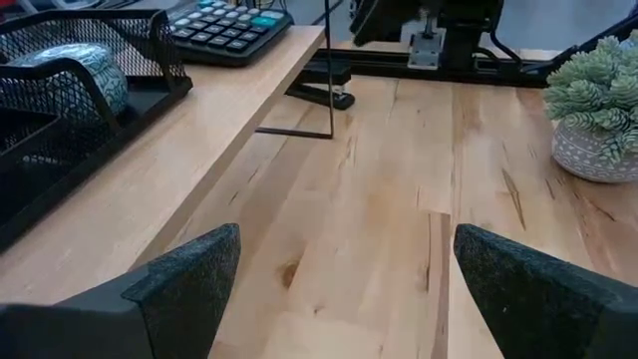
[INFO] the organizer at (x=61, y=143) offset from gripper (L/R) (inches): left: 5.4
[INFO] the fuzzy green plant at (x=592, y=90) offset from gripper (L/R) (inches): right: 10.6
[INFO] axial distance tip to the organizer at (x=61, y=143) (inches): 2.2
[INFO] forward end effector travel left to the fuzzy green plant at (x=592, y=90) (inches): 9.8
[INFO] gripper line to the organizer at (x=61, y=143), vertical (wrist cam) (inches): up: 0.8
[INFO] vertical error from the tool axis to the fuzzy green plant at (x=592, y=90), wrist view (inches): up: 1.3
